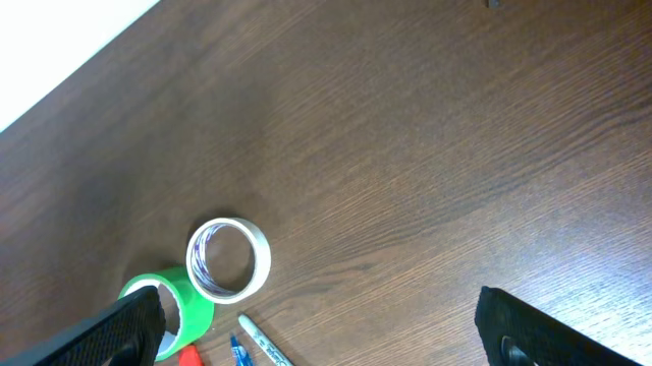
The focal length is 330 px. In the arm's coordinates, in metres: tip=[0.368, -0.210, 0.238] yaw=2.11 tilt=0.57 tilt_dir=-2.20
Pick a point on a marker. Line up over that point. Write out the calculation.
Marker: at (270, 350)
Where the gripper would land: (384, 239)
Error right in the image: about -0.117 m
Error up in the image: about -0.119 m
Image right, in the arm's axes = (cos(yaw), sin(yaw)) = (cos(2.11), sin(2.11)) = (-0.513, 0.858)
Image up, in the arm's axes = (-sin(yaw), cos(yaw)) = (-0.858, -0.513)
Move = error right * image right + error up * image up = -0.117 * (-0.513, 0.858) + (-0.119) * (-0.858, -0.513) = (0.162, -0.039) m
New position = tip + move = (0.368, -0.210) + (0.162, -0.039) = (0.530, -0.249) m
Distance to move = sqrt(0.162^2 + (-0.039)^2) = 0.167 m
Lined up already (within 0.02 m)? 0.167 >= 0.02, so no
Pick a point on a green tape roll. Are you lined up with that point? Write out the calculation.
Green tape roll: at (196, 308)
Where the gripper would land: (384, 239)
Error right in the image: about -0.194 m
Error up in the image: about -0.077 m
Image right, in the arm's axes = (cos(yaw), sin(yaw)) = (cos(2.11), sin(2.11)) = (-0.513, 0.858)
Image up, in the arm's axes = (-sin(yaw), cos(yaw)) = (-0.858, -0.513)
Move = error right * image right + error up * image up = -0.194 * (-0.513, 0.858) + (-0.077) * (-0.858, -0.513) = (0.166, -0.127) m
New position = tip + move = (0.368, -0.210) + (0.166, -0.127) = (0.534, -0.337) m
Distance to move = sqrt(0.166^2 + (-0.127)^2) = 0.209 m
Lined up (within 0.02 m)? 0.209 >= 0.02, so no
